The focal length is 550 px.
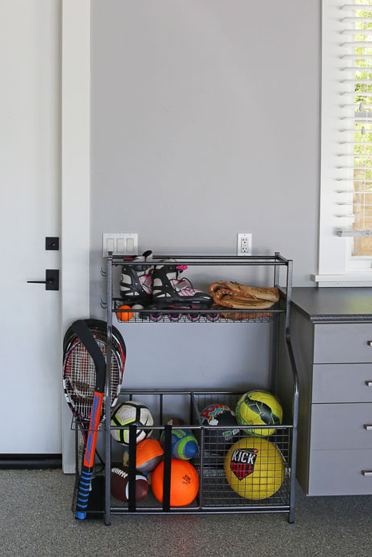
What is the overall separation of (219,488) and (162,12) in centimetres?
195

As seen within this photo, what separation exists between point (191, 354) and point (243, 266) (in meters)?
0.44

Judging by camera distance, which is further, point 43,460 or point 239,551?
point 43,460

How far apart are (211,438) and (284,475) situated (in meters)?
0.31

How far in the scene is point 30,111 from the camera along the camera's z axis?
2235 millimetres

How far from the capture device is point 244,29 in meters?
2.19

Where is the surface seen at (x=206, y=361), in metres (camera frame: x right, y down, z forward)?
(0.08, 0.35, 2.45)

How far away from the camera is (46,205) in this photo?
2.32 m

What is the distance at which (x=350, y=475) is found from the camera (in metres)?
2.16

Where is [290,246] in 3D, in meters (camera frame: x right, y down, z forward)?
(0.45, -0.14, 2.39)

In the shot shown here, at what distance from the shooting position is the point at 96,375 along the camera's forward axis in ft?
6.88

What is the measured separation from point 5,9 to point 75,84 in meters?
0.47

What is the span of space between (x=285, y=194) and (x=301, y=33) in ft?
2.24

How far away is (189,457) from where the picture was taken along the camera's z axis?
2251 millimetres

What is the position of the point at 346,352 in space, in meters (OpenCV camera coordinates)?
(0.58, 0.26, 2.09)

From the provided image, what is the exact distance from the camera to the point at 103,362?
2.08m

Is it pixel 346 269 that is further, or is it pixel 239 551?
pixel 346 269

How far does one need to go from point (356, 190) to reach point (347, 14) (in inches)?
29.5

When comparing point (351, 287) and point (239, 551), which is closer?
point (239, 551)

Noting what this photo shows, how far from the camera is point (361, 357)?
2.09 m

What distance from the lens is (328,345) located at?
207 cm
